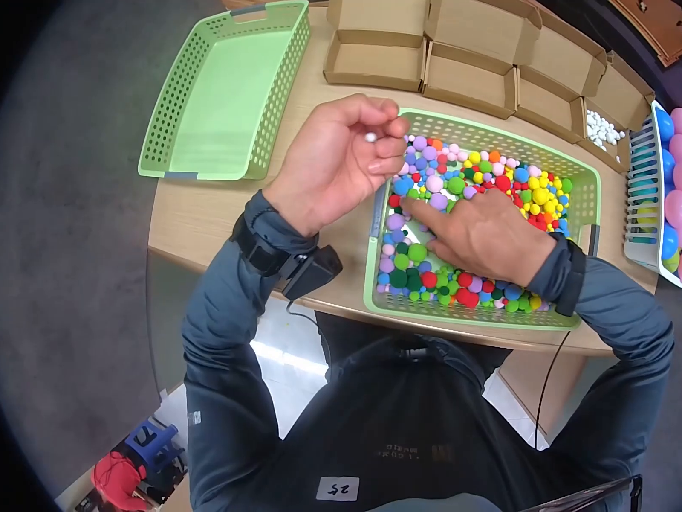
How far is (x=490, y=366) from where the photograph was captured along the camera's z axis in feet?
1.710

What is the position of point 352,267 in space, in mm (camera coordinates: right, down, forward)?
(17, 17, 393)

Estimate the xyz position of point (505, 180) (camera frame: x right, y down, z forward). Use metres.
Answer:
(0.244, -0.115, 0.326)

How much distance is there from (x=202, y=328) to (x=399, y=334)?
1.195 ft

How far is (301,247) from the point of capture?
22.3cm

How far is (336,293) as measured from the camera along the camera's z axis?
0.405m

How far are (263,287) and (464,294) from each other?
0.257m

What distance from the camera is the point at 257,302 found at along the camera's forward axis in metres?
0.258

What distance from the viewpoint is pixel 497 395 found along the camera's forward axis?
987 mm

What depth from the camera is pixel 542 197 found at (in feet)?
0.971

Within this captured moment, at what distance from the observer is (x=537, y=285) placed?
20.1cm

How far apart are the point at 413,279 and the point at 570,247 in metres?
0.213

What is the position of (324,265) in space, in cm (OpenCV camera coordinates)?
(-1.4, 0.8, 23.2)

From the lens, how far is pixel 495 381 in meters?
1.019

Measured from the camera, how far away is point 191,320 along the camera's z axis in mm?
266
